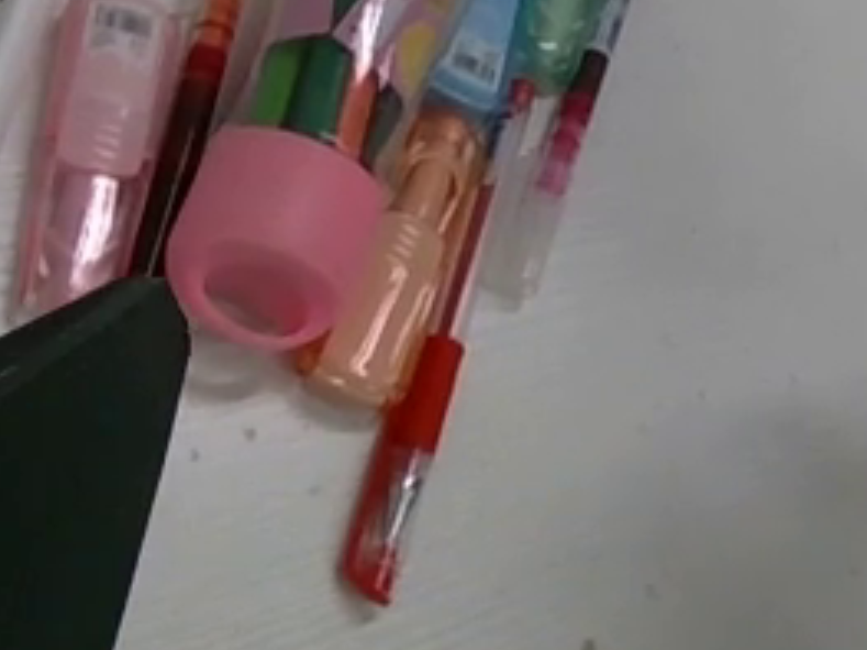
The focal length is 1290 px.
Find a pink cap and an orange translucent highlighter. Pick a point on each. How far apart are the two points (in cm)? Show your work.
Pink cap: pixel (311, 146), depth ≈ 28.2 cm
Orange translucent highlighter: pixel (410, 262), depth ≈ 31.8 cm
Gap across the image ≈ 3.2 cm
Depth gap = 31.8 - 28.2 = 3.6 cm
Total distance = sqrt(gap across the image^2 + depth gap^2) = sqrt(3.2^2 + 3.6^2) = 4.8 cm
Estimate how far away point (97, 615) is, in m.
0.126
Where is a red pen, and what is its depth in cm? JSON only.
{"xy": [410, 460], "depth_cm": 30.3}
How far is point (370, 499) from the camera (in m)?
0.297
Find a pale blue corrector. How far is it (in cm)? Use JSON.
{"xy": [492, 14], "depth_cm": 36.4}
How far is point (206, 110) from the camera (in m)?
0.311
